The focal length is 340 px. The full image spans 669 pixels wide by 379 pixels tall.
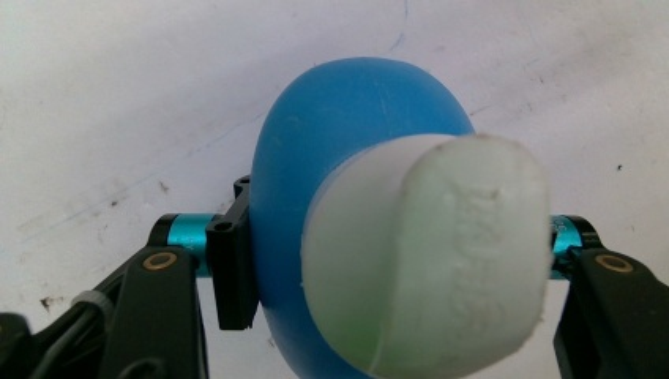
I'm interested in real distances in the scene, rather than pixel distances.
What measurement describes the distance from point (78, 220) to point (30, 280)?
47 mm

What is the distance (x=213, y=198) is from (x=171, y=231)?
0.142 m

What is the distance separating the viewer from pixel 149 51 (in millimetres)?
210

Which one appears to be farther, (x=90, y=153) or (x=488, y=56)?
(x=488, y=56)

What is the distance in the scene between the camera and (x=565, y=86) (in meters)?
0.247

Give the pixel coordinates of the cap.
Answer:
(429, 253)

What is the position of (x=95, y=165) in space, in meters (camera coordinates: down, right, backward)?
(-0.015, -0.149, -0.211)

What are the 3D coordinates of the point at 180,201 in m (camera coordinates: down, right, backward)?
(0.008, -0.099, -0.219)

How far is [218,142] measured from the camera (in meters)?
0.219

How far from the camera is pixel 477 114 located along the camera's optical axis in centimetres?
24.0

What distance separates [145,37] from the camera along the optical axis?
20.9cm

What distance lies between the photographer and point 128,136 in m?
0.212

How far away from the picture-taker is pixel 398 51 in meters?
0.229

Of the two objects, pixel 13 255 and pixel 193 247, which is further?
pixel 13 255

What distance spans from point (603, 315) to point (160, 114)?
0.754 feet

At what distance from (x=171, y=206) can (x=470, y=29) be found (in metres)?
0.233

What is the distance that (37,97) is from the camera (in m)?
0.204

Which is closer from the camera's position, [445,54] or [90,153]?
[90,153]
